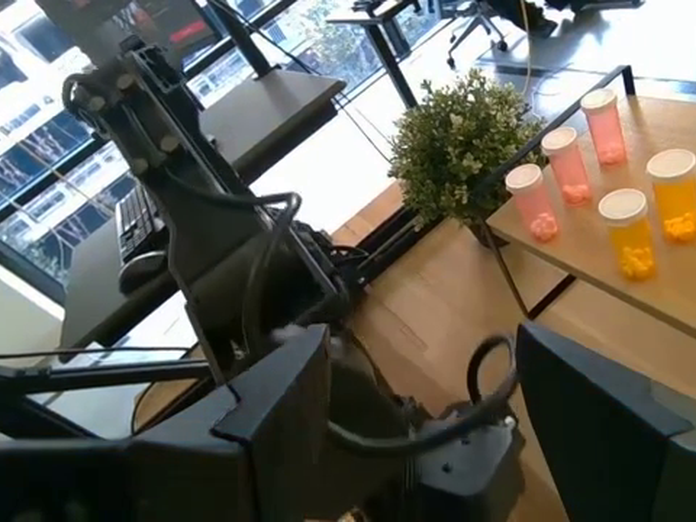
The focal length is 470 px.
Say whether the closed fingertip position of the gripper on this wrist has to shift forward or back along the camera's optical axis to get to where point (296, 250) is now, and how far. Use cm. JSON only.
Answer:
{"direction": "forward", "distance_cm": 16.3}

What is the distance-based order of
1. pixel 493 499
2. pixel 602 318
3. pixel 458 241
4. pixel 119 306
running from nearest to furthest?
pixel 493 499 < pixel 602 318 < pixel 458 241 < pixel 119 306

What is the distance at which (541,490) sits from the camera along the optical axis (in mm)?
381

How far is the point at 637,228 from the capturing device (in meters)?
0.27

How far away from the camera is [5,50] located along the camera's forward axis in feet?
8.96

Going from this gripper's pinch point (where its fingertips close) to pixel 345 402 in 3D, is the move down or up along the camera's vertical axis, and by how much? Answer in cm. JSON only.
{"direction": "down", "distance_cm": 4.2}

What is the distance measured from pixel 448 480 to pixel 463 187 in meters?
0.31

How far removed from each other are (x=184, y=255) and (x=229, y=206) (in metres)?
0.04

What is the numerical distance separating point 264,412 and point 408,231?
66.7 centimetres

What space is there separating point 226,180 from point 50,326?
11.793 feet

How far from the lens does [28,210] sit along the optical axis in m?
3.12

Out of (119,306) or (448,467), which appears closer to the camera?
(448,467)

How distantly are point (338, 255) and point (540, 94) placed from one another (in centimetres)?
225.0

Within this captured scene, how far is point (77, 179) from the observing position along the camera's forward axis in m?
3.14

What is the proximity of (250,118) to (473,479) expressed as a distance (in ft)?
3.35

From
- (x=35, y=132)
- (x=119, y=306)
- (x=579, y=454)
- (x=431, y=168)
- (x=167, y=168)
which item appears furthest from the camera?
(x=35, y=132)

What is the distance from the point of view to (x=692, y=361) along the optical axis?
1.258 ft

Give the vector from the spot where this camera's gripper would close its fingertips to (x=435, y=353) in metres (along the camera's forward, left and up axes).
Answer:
(0.437, -0.084, -0.089)

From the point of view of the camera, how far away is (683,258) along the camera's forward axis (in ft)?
0.95

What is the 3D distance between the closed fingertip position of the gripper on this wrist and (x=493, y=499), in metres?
0.19

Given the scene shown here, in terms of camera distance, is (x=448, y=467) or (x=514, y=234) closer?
(x=448, y=467)

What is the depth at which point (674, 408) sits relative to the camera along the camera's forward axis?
63 mm

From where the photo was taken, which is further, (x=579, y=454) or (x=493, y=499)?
(x=493, y=499)

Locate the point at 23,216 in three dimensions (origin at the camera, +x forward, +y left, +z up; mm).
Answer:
(3127, 2041, 280)

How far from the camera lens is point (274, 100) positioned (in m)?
1.11

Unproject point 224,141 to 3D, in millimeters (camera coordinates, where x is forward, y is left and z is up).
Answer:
(1092, 279, 271)

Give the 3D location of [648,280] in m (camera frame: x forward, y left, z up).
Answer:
(0.294, -0.198, -0.013)
